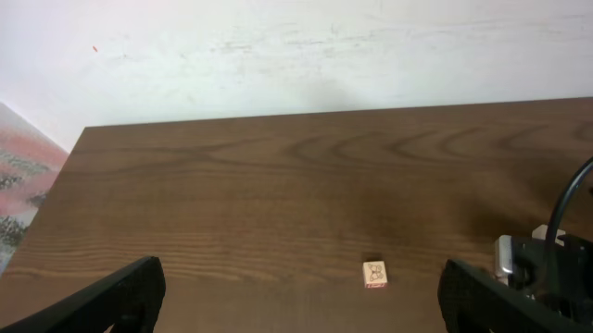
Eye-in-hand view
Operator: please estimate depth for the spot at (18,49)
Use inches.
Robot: Its depth is about 24.8 inches.
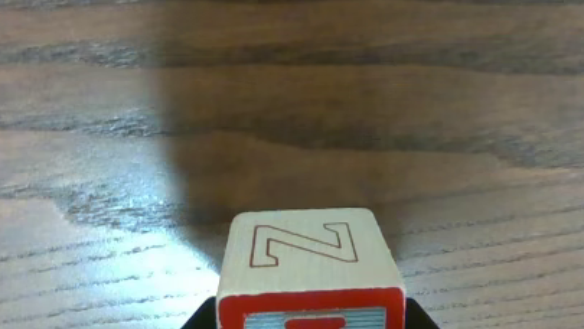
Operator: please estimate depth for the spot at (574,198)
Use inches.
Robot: Its depth is about 4.0 inches.
